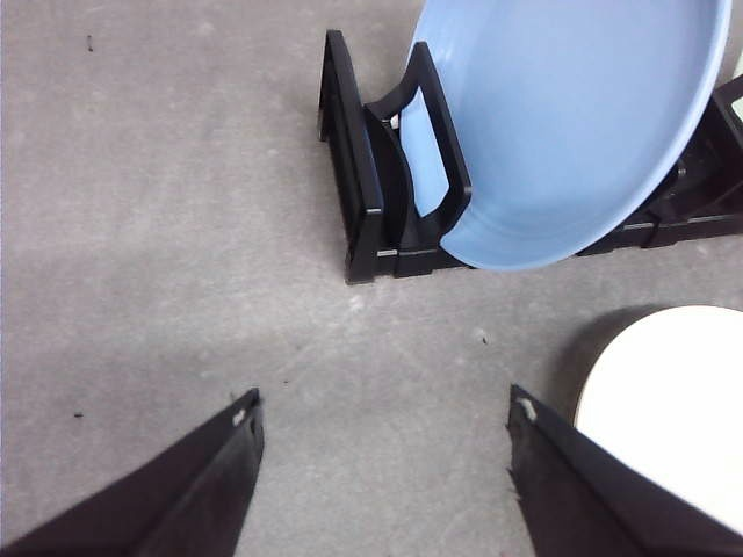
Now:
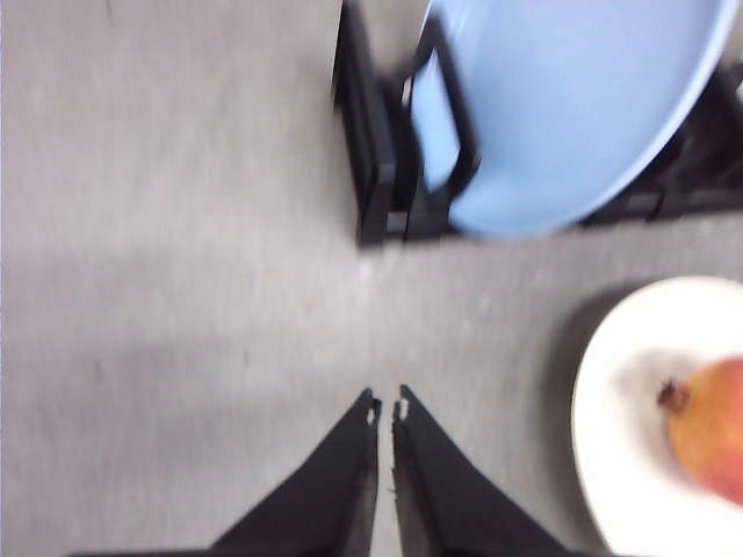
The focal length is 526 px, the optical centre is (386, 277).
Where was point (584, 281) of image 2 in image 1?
[580, 310]
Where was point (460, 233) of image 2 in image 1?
[452, 266]
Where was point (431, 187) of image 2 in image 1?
[422, 213]
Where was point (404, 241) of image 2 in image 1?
[395, 276]
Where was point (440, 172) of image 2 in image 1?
[431, 202]
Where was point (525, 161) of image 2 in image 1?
[516, 192]
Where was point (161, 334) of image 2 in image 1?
[145, 378]
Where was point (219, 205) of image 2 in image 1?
[205, 241]
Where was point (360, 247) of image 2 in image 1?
[350, 283]
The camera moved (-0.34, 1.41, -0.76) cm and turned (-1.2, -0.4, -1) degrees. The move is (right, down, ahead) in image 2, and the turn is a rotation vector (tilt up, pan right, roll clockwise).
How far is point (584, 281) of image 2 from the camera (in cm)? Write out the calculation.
Match in image 1: (580, 310)
Lens distortion: small
Without the rotation = (580, 310) rotated by (1.2, 0.4, 1) degrees = (583, 302)
Shift in y = 302 - 281 = 21 px
Pixels from centre = 302 - 277 = 25 px
Depth = (focal length · move down - pixels from centre · move ahead) / shift = (526 · 1.41 - 25 · (-0.76)) / 21 = (741.66 - (-19)) / 21 = 760.66 / 21 = 36.2 cm
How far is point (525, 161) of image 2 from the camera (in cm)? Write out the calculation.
Match in image 1: (516, 192)
Lens distortion: small
Without the rotation = (516, 192) rotated by (1.2, 0.4, 1) degrees = (522, 183)
Shift in y = 183 - 161 = 22 px
Pixels from centre = 183 - 277 = -94 px
Depth = (focal length · move down - pixels from centre · move ahead) / shift = (526 · 1.41 - (-94) · (-0.76)) / 22 = (741.66 - 71.44) / 22 = 670.22 / 22 = 30.5 cm
